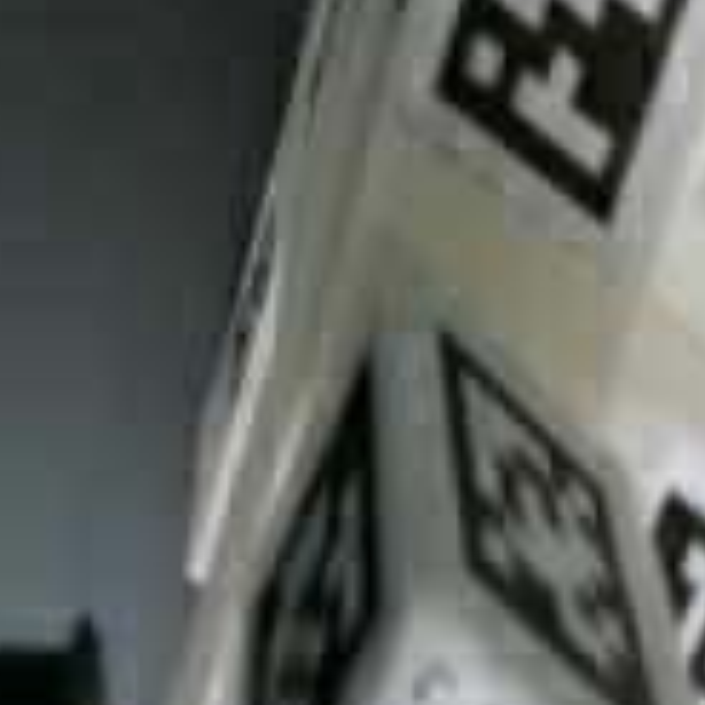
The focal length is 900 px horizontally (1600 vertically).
- the spot at pixel (610,300) range from camera: 3.6 inches
- the spot at pixel (530,547) → the spot at pixel (375,369) length: 0.6 inches
- distance from camera to the spot at pixel (186,25): 7.4 inches
- farther from camera (the spot at pixel (174,203) vs the spot at pixel (644,392)): the spot at pixel (174,203)
